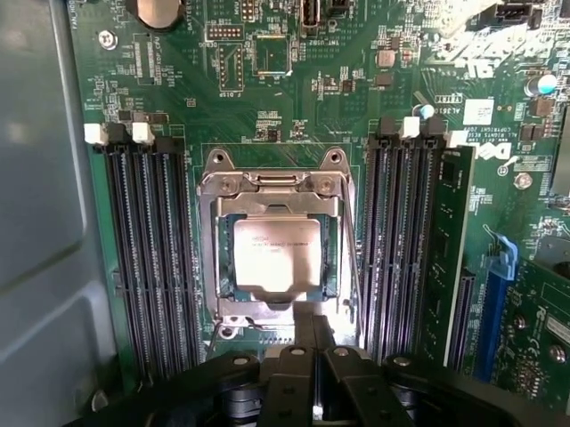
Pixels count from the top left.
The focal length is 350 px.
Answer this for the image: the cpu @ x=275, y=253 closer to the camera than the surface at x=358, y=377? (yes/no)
No.

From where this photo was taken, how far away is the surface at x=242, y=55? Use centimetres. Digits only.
15.7

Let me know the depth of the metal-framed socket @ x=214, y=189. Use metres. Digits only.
0.167

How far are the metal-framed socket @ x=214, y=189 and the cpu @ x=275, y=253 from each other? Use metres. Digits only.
0.043

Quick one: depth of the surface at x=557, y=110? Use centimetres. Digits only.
16.3

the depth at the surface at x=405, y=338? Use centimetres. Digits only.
19.1

